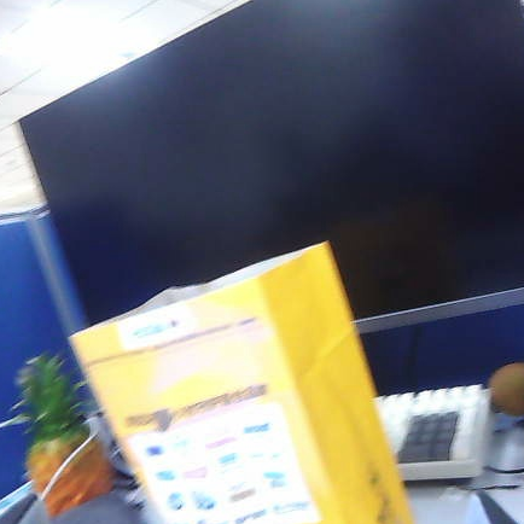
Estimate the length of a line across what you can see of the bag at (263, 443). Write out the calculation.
Real span ≈ 17.4 cm
Edge pixels: (140, 480), (374, 410)
Apparent span = √((374 - 140)² + (480 - 410)²) = 244 px
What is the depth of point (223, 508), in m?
0.37
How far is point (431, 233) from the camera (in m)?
0.56
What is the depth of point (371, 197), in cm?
56.9
